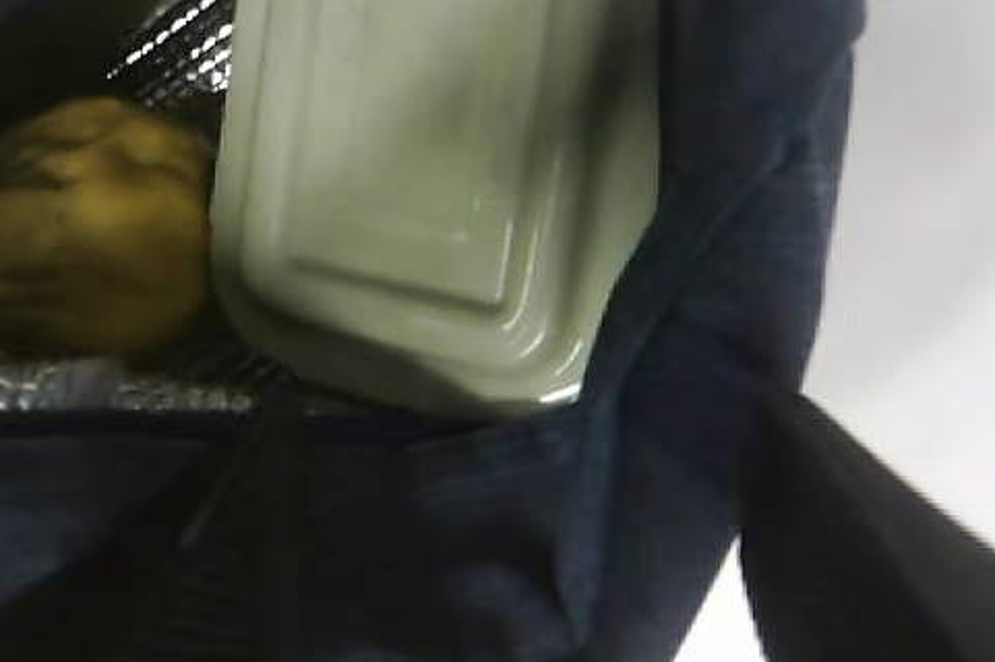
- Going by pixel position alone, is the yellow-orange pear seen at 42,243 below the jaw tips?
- No.
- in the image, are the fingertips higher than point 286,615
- Yes.
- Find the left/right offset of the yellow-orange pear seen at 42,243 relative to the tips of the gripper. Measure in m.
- For the yellow-orange pear seen at 42,243: 0.093 meters left.
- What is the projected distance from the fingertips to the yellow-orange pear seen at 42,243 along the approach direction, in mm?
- 87 millimeters or so.
